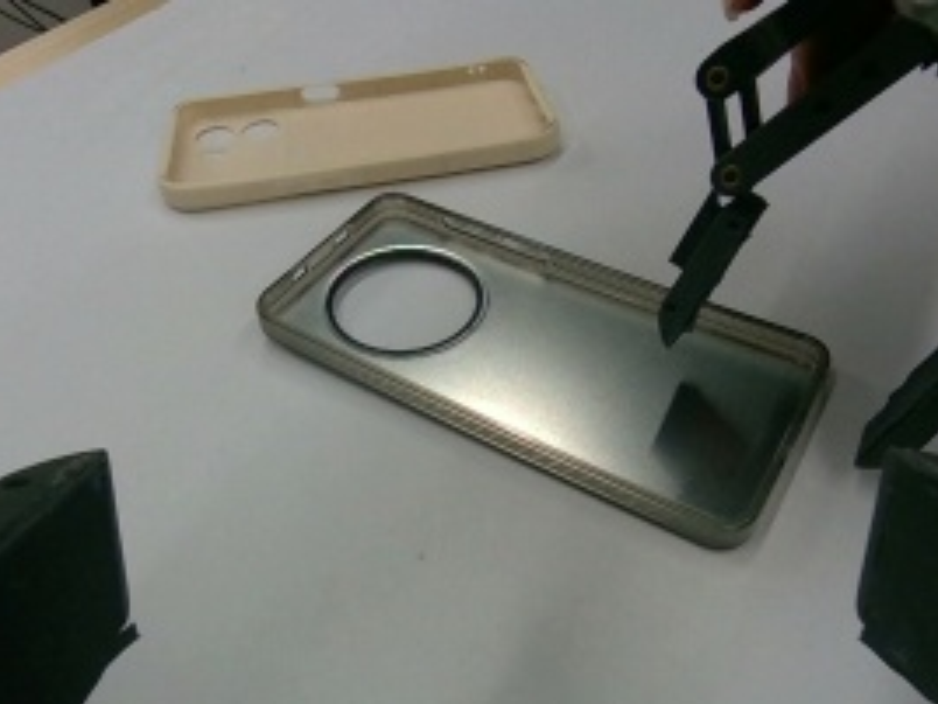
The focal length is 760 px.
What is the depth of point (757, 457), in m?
0.213
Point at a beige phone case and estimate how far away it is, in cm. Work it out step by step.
Position in the image: (365, 134)
Edges: (165, 159), (550, 107)
Apparent size = sqrt((550 - 165)^2 + (159 - 107)^2) = 388 px
Actual size ≈ 17.1 cm
Depth = focal length * actual size / apparent size = 760 * 17.1 / 388 = 33.5 cm
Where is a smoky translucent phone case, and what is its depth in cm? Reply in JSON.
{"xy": [530, 352], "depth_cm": 24.7}
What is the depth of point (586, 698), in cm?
17.2
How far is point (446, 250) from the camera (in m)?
0.286
